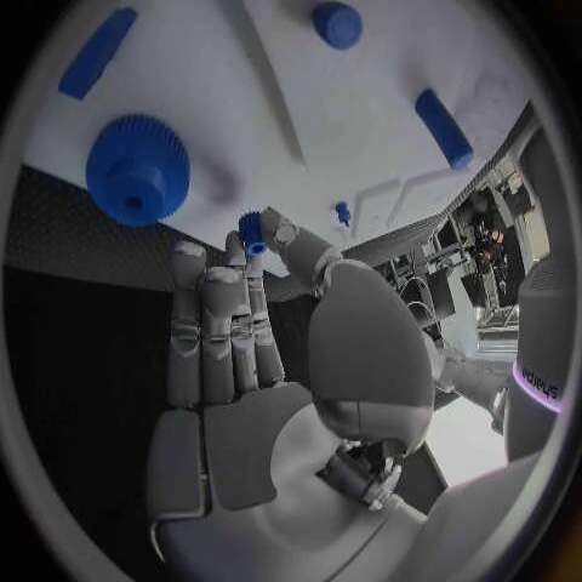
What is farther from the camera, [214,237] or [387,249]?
[387,249]

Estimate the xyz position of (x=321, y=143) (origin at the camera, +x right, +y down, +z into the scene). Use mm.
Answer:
(21, -68, 80)

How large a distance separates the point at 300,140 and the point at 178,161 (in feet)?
0.208

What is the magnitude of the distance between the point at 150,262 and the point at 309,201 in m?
0.183

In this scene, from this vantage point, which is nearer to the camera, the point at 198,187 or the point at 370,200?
the point at 198,187

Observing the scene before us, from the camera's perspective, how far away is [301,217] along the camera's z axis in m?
0.167

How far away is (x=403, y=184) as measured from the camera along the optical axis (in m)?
0.141

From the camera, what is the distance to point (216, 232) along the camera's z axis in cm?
14.6

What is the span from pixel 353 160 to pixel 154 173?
12.9 cm

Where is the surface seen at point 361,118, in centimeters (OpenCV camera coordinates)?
(4.3, -7.8, 6.7)

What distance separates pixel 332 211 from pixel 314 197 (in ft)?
0.130

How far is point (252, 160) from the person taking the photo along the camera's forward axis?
9.0 cm

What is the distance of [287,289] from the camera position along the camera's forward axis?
0.527 m

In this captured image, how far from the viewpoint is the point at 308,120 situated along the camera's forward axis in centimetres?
6.4

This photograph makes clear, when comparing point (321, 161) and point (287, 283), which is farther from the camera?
point (287, 283)

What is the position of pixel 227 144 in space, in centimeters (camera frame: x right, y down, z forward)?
(-3.3, -6.5, 7.5)

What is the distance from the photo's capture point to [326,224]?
19.6 centimetres

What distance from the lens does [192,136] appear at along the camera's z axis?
62mm

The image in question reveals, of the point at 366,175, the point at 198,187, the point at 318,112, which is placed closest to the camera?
the point at 318,112

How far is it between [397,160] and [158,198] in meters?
0.177

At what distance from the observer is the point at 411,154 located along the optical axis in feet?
0.328

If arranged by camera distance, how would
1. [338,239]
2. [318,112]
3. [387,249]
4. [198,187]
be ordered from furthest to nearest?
[387,249]
[338,239]
[198,187]
[318,112]

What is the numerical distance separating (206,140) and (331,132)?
6.8 centimetres
